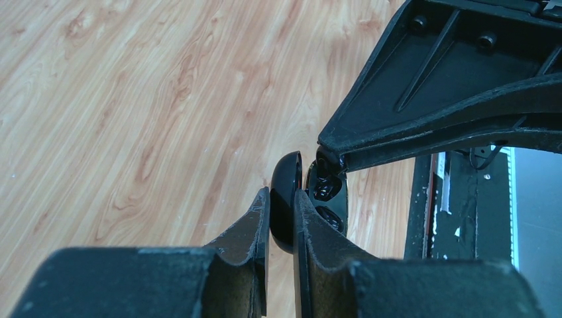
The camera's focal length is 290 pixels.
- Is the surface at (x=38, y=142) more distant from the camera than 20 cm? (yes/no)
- Yes.
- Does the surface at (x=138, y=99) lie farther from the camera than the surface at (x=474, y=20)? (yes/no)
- Yes.
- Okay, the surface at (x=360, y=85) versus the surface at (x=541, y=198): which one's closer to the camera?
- The surface at (x=360, y=85) is the nearer one.
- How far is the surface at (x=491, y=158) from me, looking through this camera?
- It's roughly 40.9 cm from the lens.
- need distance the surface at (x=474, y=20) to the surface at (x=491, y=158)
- Around 36.9 cm.
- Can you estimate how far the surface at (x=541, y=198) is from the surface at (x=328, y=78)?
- roughly 38.2 cm
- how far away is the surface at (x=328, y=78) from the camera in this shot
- It's roughly 46.5 cm from the lens.
